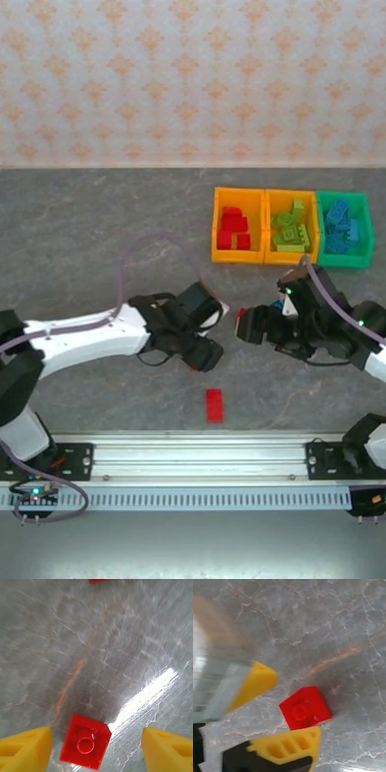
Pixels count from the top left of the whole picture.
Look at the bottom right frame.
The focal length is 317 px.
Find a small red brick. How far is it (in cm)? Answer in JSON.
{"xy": [305, 708], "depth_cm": 25.8}
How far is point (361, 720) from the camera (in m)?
0.255
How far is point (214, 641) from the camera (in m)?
0.113
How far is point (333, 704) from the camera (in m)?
0.268
